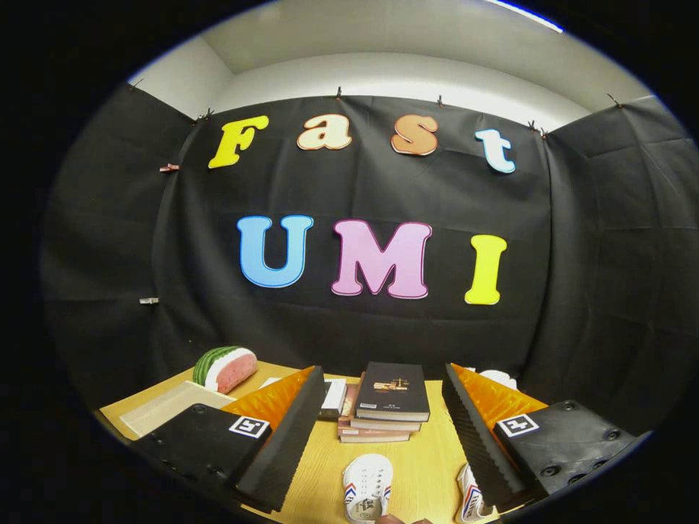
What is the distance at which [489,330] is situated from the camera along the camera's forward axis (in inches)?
33.36

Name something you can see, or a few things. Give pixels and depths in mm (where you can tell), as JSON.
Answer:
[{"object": "pale ceiling", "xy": [381, 33]}, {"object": "light wooden table", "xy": [425, 466]}, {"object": "stacked books", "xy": [389, 404], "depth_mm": 429}]

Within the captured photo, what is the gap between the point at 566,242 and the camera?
76.4 cm

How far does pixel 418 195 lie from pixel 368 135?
390 millimetres

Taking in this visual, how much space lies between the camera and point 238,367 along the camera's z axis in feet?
2.121

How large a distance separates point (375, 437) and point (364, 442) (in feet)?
0.117

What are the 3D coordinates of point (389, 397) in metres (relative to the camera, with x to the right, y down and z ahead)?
(0.078, 0.353, 0.459)

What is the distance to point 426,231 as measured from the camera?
2.902 ft

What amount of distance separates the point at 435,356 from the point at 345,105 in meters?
1.383

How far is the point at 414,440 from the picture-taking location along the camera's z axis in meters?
0.392

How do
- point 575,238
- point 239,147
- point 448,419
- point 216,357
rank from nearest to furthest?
1. point 448,419
2. point 216,357
3. point 575,238
4. point 239,147

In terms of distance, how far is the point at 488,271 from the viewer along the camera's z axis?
0.858m

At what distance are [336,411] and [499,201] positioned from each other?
1.075 m

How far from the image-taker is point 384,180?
35.72 inches

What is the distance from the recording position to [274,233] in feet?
3.115

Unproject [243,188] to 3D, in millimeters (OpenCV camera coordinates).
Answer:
(-494, -382, 970)

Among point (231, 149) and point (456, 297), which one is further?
point (231, 149)

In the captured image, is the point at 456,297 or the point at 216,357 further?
the point at 456,297
